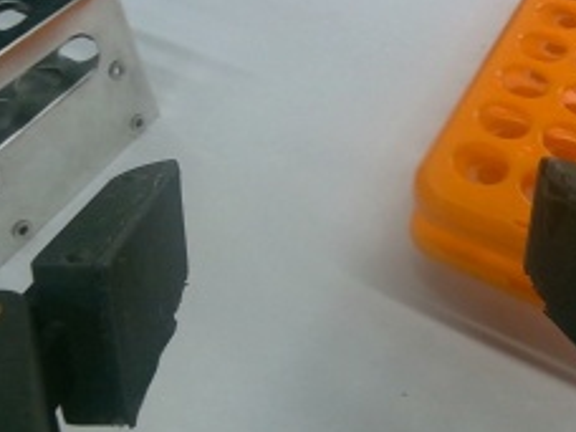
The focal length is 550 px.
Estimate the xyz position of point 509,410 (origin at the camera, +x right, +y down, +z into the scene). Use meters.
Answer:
(0.070, 0.062, 0.172)

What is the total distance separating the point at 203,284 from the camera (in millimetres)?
213

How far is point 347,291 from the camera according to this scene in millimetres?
204

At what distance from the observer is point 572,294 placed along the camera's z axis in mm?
88

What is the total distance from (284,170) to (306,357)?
0.286 feet

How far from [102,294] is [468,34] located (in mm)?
270

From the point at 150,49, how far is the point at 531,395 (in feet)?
0.828

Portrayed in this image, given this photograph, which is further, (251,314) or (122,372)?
(251,314)

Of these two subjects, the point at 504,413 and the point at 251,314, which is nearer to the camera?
the point at 504,413

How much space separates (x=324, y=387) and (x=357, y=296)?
3.6cm

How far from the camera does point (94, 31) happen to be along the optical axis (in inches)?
8.64

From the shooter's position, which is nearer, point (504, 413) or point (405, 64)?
point (504, 413)

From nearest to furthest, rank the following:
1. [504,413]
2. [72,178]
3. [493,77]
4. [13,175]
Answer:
1. [504,413]
2. [493,77]
3. [13,175]
4. [72,178]

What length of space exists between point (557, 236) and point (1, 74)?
18.5cm

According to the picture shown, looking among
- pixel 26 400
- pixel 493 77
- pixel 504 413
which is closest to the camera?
pixel 26 400

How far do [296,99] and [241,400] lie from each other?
0.147 m

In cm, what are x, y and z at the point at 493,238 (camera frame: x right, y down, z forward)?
(6.3, 0.7, 16.5)

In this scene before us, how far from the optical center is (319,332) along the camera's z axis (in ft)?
0.643

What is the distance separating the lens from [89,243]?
0.246 ft

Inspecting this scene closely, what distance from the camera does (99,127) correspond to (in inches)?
9.53

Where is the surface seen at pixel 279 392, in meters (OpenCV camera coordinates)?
(-0.003, 0.059, 0.185)

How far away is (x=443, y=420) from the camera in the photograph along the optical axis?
0.568ft

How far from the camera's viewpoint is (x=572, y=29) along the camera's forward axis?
0.705 feet
